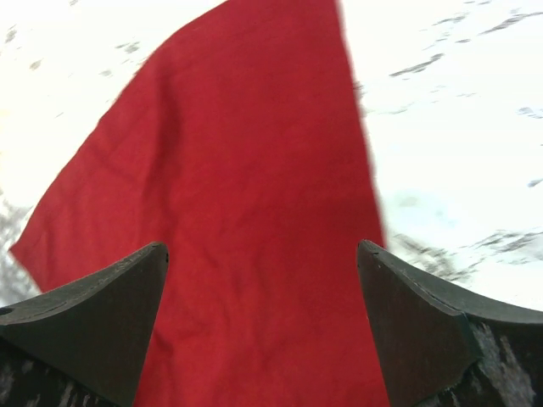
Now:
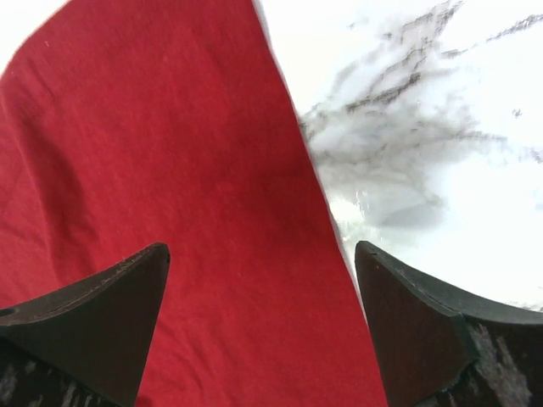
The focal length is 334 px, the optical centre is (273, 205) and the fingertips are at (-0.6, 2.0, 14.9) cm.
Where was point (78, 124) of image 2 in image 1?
[198, 83]
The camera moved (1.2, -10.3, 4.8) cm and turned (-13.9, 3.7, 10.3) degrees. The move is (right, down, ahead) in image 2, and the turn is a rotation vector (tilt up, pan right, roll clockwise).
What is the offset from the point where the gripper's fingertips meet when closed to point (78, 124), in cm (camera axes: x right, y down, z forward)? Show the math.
Same point in image 1: (198, 83)
Lens distortion: small
Corrected for the turn = (198, 83) rotated by (13.9, -3.7, -10.3) degrees = (132, -2)
Shift in y = -2 - 124 = -126 px
Pixels from centre = -2 - 205 = -207 px
Depth = (focal length * move down - pixels from centre * move ahead) / shift = (334 * (-10.3) - (-207) * 4.8) / (-126) = (-3440.2 - (-993.6)) / (-126) = -2446.6 / (-126) = 19.4 cm
Right of the camera: about -11.5 cm
Down from the camera: about -4.8 cm
Offset = (right, down, depth) - fingertips = (-11.5, -4.8, 19.4) - (-0.6, 2.0, 14.9) = (-10.9, -6.8, 4.5) cm
Would the fingertips close on that exact spot? no
